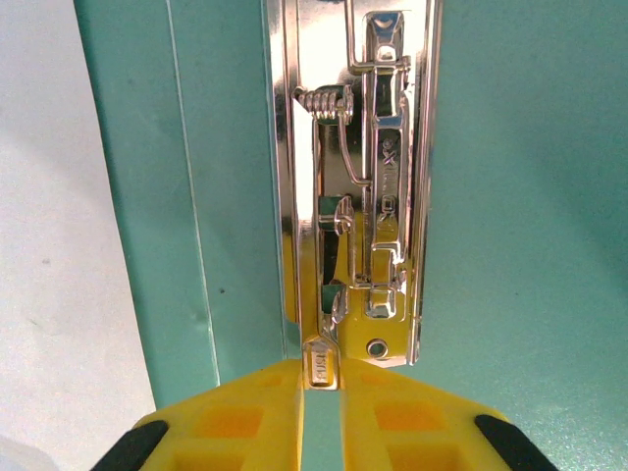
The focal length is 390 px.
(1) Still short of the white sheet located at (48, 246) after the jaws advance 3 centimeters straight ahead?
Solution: no
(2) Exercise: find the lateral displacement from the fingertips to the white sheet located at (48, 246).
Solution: 7.0 centimeters left
